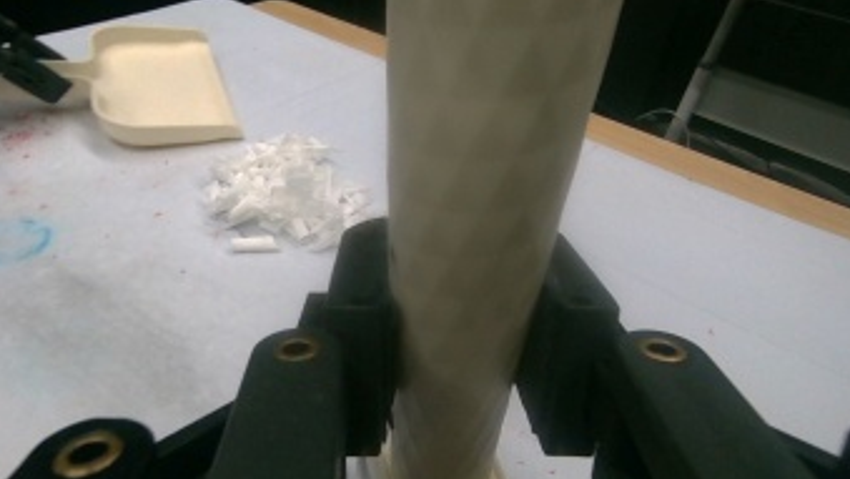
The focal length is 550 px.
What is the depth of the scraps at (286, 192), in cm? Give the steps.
Actual span: about 10.9 cm
Edges: (206, 196), (366, 189)
Apparent span = sqrt((366 - 206)^2 + (196 - 189)^2) = 160 px
Distance from the camera = focal length * actual span / apparent span = 550 * 10.9 / 160 = 37.5 cm
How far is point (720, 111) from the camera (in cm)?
151.8
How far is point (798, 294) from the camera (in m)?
0.345
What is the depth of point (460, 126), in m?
0.061
